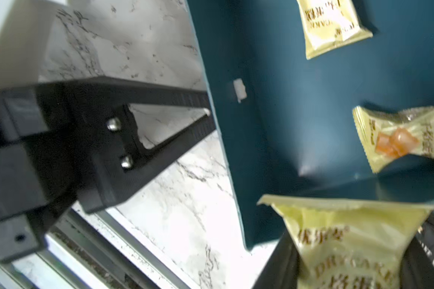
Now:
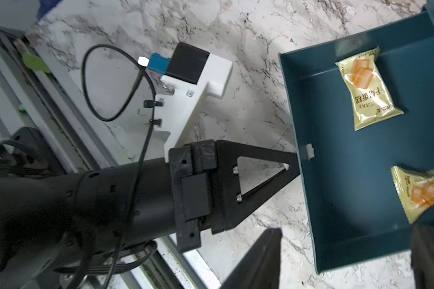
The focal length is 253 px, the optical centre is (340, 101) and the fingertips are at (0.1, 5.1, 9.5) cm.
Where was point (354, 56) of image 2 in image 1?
out of view
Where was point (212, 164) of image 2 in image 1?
[39, 125]
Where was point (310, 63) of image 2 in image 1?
out of view
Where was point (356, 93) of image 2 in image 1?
[307, 5]
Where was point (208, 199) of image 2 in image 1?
[39, 182]
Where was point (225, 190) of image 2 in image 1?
[96, 155]
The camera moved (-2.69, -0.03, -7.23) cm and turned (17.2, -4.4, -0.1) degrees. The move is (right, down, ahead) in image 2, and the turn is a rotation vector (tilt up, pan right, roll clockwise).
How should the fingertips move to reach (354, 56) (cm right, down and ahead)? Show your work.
Match in image 1: out of view, so can't triangulate
Depth by eye: about 27.8 cm
Right of the camera: about 1.5 cm
Down from the camera: about -4.6 cm
Offset = (right, down, depth) - fingertips = (1.5, -4.6, 27.8) - (0.1, 5.1, 9.5) = (1.4, -9.7, 18.3) cm
Between the fingers? no
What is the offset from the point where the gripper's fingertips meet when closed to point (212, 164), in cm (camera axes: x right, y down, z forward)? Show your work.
Match in image 1: (39, 125)
Lens distortion: small
Corrected for the turn = (39, 125) rotated by (-17.2, 4.4, 0.1) degrees = (63, 200)
Parallax in x = 63 - 212 = -149 px
Pixels from centre = 63 - 340 = -277 px
Depth = (focal length * move right - pixels from centre * move ahead) / parallax = (253 * (-2.69) - (-277) * (-7.23)) / (-149) = (-680.57 - 2002.71) / (-149) = -2683.28 / (-149) = 18.0 cm
Right of the camera: about -9.2 cm
Down from the camera: about 4.2 cm
Offset = (right, down, depth) - fingertips = (-9.2, 4.2, 18.0) - (0.1, 5.1, 9.5) = (-9.3, -0.9, 8.5) cm
Between the fingers? no
